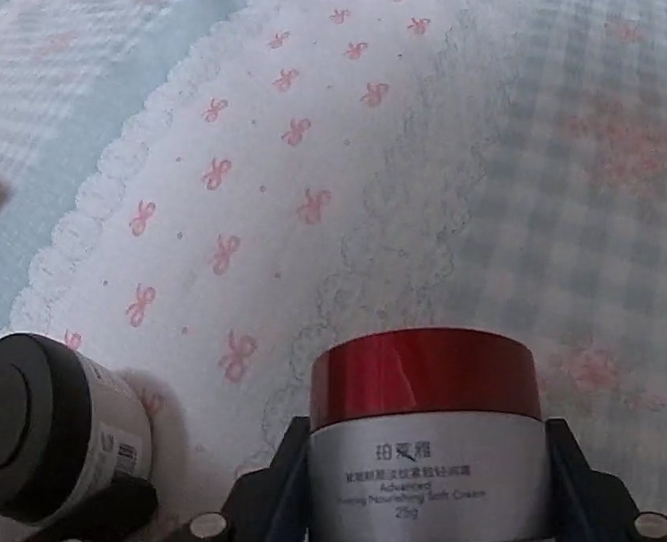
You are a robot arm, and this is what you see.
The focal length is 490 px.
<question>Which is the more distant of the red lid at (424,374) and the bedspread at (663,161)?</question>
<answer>The bedspread, I'd say.</answer>
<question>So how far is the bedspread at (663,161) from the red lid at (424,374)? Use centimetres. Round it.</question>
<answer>I get 14 centimetres.</answer>
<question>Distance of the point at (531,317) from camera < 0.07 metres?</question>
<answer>No</answer>
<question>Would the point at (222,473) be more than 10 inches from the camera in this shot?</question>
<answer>No</answer>
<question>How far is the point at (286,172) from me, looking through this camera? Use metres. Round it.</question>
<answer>Depth: 0.18 metres.</answer>
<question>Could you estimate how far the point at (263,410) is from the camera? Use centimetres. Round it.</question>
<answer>The camera is 14 centimetres from the point at (263,410).</answer>
